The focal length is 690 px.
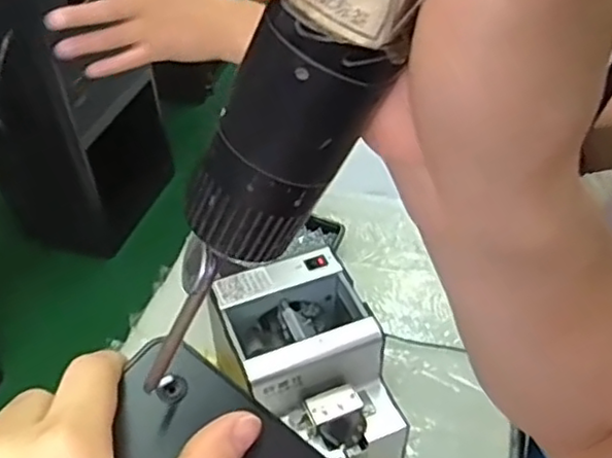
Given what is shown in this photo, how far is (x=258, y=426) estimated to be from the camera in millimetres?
258

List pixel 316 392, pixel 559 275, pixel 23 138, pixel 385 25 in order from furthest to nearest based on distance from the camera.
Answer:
pixel 23 138 > pixel 316 392 > pixel 559 275 > pixel 385 25

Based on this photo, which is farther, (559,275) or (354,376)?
(354,376)

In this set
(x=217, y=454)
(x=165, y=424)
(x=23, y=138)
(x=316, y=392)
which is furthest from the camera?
(x=23, y=138)

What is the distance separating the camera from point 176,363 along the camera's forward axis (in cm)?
27.5

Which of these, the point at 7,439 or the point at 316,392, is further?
the point at 316,392

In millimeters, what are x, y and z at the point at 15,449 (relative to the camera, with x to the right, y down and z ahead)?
(-88, 67, 210)

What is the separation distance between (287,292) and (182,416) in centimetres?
37.6

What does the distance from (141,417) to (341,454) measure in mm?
357

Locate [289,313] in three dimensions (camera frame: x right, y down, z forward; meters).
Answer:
(-0.015, 0.077, 0.626)

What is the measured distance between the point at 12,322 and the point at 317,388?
370mm

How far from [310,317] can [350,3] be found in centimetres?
54.4

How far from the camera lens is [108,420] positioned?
234mm

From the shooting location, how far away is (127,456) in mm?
263

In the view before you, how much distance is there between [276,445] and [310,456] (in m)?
0.014

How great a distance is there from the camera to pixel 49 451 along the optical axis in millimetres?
209

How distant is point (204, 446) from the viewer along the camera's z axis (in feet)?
0.800

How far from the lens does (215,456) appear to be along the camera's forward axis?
24.3 centimetres

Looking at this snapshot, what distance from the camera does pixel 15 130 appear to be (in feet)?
2.237

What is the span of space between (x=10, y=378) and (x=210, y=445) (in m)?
0.600

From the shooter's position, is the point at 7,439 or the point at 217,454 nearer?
the point at 7,439

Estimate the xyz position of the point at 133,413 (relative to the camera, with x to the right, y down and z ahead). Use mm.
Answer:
(-67, 71, 267)

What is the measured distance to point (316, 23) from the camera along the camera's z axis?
0.482 feet
